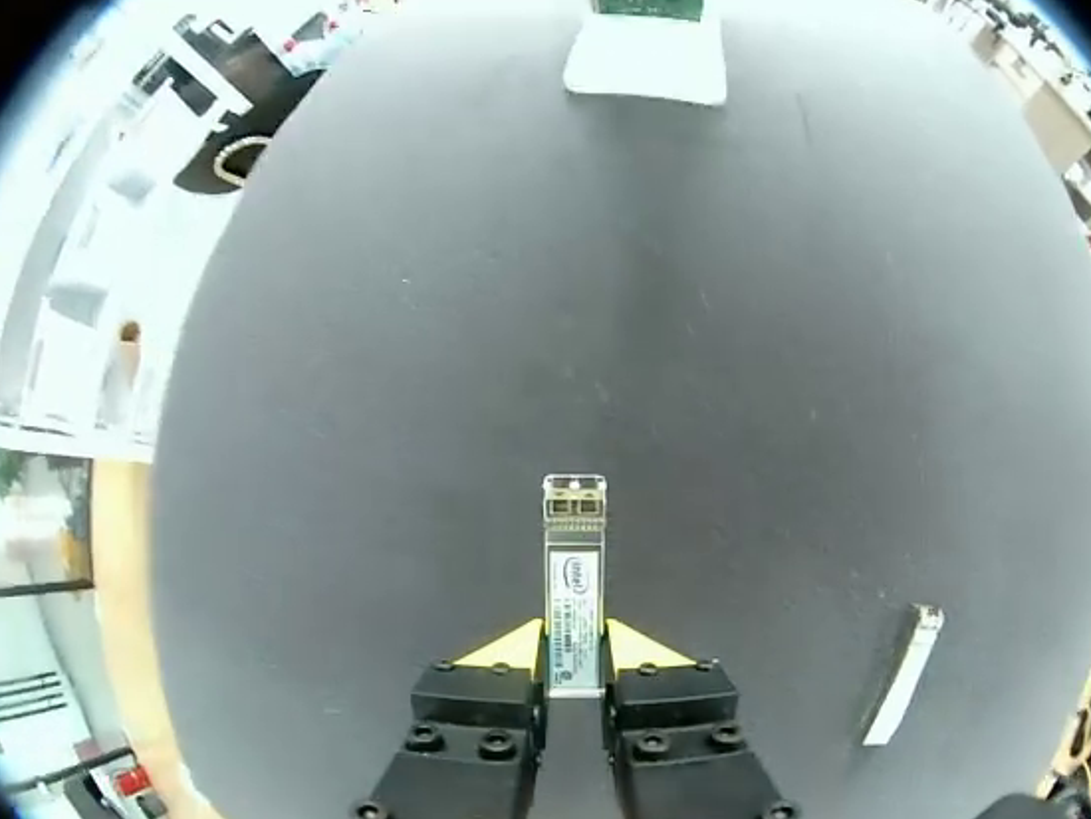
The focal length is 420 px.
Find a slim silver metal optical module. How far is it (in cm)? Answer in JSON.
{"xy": [574, 496], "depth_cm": 9.8}
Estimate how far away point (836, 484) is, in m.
0.12
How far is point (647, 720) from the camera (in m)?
0.07
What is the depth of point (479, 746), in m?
0.06
